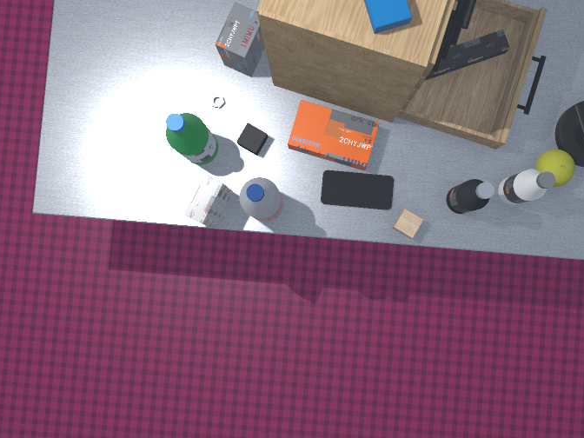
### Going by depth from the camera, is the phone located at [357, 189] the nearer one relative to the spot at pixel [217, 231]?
Yes.

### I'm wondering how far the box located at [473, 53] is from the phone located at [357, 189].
0.37 m.

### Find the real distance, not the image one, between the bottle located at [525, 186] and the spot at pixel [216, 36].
0.72 m.

